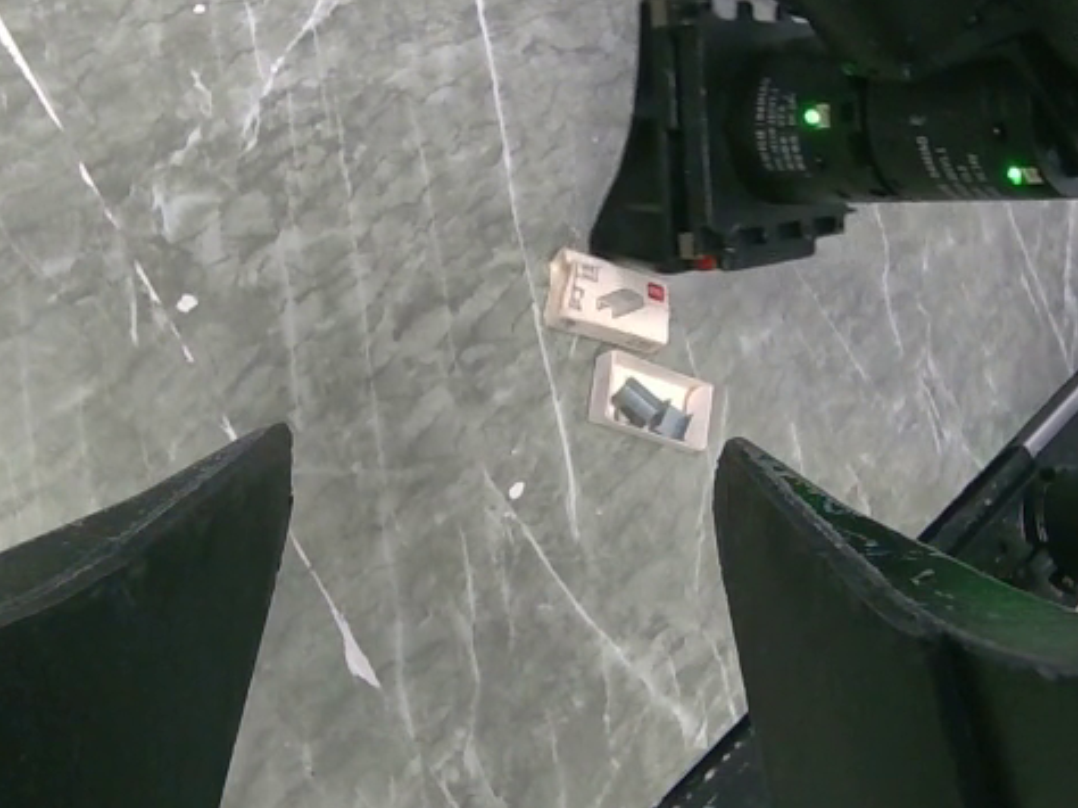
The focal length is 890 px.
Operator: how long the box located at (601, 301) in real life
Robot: about 2 in
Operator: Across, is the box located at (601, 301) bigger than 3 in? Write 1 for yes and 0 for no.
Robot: 0
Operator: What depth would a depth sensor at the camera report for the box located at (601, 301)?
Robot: about 15 in
